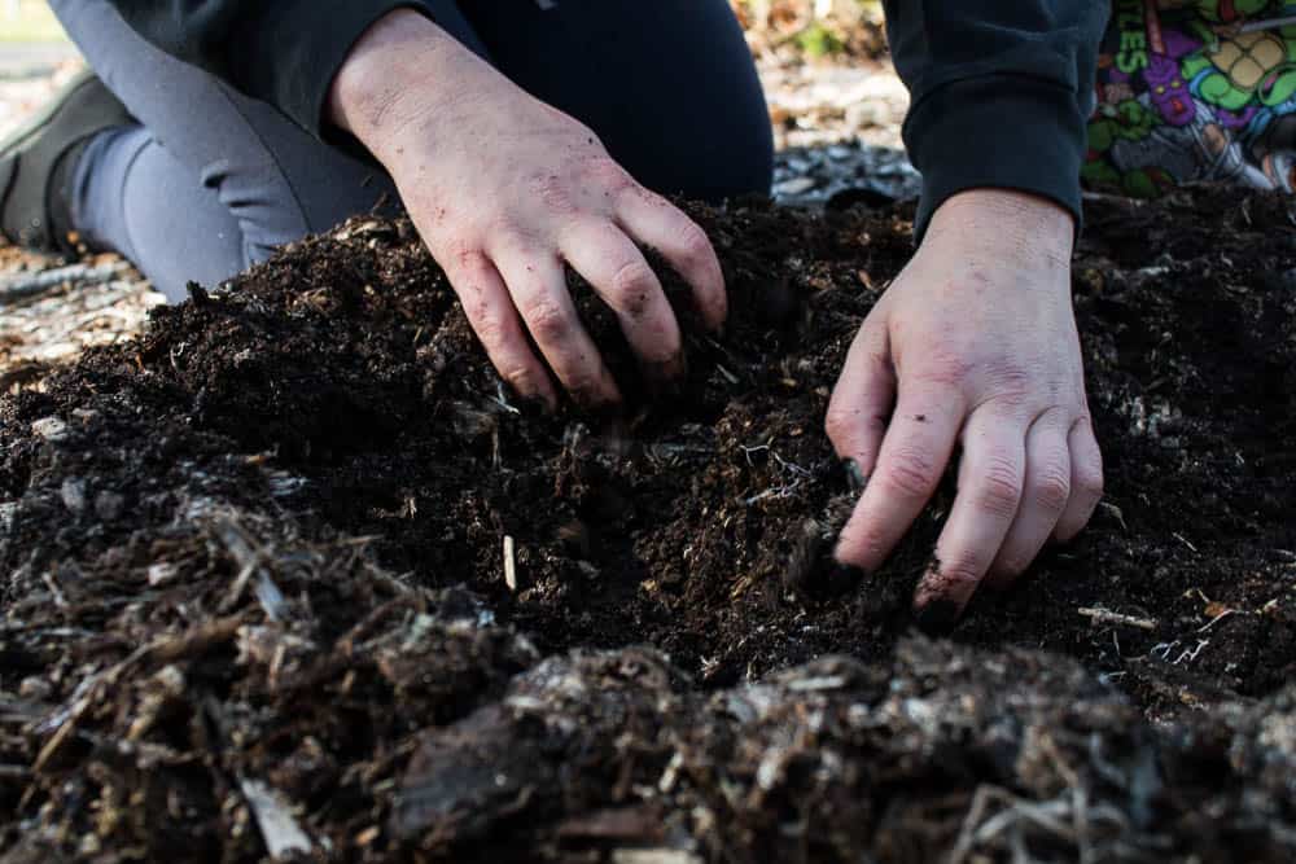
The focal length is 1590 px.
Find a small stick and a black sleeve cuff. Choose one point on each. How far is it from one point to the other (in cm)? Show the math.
Small stick: at (1116, 618), depth ≈ 62.0 cm
Black sleeve cuff: at (997, 141), depth ≈ 71.8 cm
Difference across the image ≈ 20.5 cm
Depth difference = 71.8 - 62.0 = 9.8 cm
Distance = √(difference across the image² + depth difference²) = √(20.5² + 9.8²) = 22.7 cm
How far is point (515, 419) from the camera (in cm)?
69.4
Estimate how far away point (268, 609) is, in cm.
51.1
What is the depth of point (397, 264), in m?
0.736
